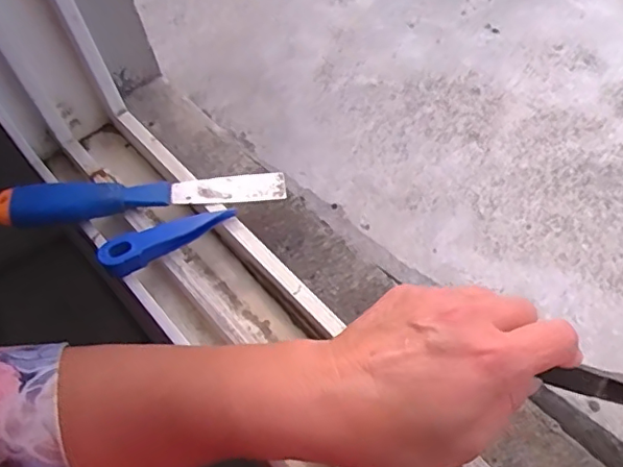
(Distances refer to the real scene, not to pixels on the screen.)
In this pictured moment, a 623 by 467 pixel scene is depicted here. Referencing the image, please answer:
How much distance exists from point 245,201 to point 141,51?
0.178 meters

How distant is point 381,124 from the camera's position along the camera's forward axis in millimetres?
2799

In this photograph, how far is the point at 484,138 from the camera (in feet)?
8.917

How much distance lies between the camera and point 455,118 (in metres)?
2.778

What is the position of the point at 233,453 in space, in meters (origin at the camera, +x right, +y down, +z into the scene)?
(-0.034, 0.096, 0.261)

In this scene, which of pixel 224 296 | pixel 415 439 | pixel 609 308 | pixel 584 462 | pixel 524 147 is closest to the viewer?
pixel 415 439

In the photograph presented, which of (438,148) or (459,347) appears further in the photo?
(438,148)

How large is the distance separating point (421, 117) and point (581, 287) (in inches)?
41.83

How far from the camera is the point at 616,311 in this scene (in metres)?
2.310

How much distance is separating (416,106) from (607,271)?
1145mm

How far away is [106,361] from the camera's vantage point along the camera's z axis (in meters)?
0.291

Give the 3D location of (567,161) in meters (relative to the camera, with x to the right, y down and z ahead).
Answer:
(1.135, -0.322, 2.571)

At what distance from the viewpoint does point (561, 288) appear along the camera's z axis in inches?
94.98

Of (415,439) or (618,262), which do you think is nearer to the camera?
(415,439)

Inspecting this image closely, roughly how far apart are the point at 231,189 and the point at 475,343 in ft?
0.723

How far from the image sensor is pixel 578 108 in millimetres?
2662

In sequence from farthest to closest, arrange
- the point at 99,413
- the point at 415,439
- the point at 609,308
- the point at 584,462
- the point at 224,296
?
the point at 609,308
the point at 224,296
the point at 584,462
the point at 99,413
the point at 415,439

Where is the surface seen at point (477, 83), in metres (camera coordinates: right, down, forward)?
(0.793, -0.715, 2.788)

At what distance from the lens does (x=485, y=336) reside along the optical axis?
24.1 centimetres

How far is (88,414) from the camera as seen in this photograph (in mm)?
277

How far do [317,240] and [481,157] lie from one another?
242.0cm

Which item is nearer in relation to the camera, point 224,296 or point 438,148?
point 224,296

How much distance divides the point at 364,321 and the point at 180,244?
15.5 centimetres
